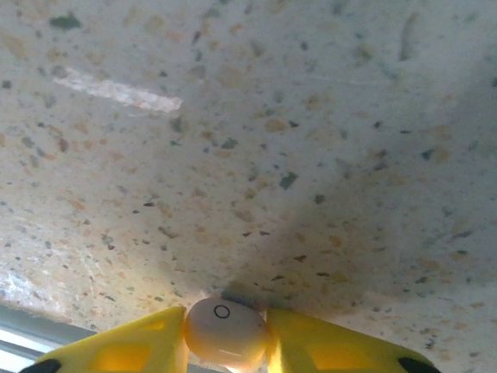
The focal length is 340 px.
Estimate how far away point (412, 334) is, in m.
0.08
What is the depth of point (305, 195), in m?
0.07
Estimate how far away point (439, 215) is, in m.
0.06
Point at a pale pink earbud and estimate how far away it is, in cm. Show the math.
Pixel: (225, 334)
Edge pixels: (185, 320), (265, 348)
Apparent size = √((265 - 185)² + (348 - 320)²) = 85 px
True size ≈ 2.1 cm
Depth = focal length · true size / apparent size = 340 · 2.1 / 85 = 8.4 cm
